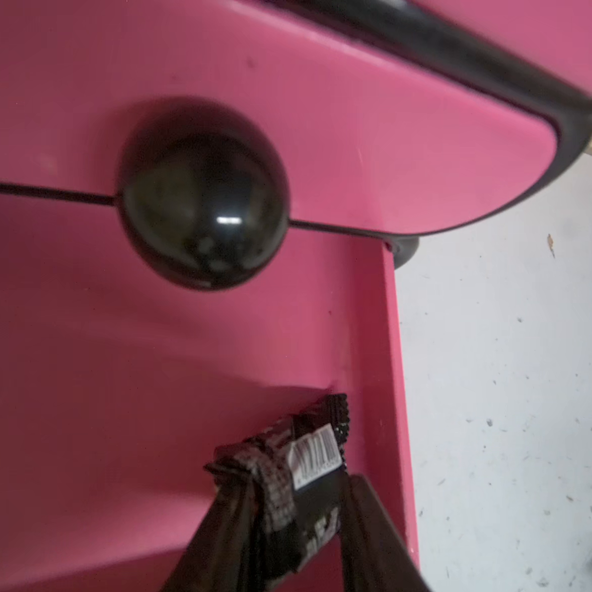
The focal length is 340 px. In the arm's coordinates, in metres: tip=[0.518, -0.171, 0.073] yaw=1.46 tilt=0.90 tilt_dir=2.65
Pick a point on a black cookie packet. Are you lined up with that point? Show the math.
Black cookie packet: pixel (311, 454)
Going straight down, the gripper lands at: (287, 486)
Error right in the image: about 0.011 m
Error up in the image: about 0.007 m
Image right, in the arm's axes = (cos(yaw), sin(yaw)) = (cos(1.46), sin(1.46)) = (0.111, 0.994)
Image up, in the arm's axes = (-sin(yaw), cos(yaw)) = (-0.994, 0.111)
Move = error right * image right + error up * image up = 0.011 * (0.111, 0.994) + 0.007 * (-0.994, 0.111) = (-0.006, 0.012) m
Target = tip + move = (0.518, -0.171) + (-0.006, 0.012) = (0.512, -0.159) m
Length of the move = sqrt((-0.006)^2 + 0.012^2) = 0.013 m
Lined up (within 0.02 m)? 0.013 < 0.02, so yes
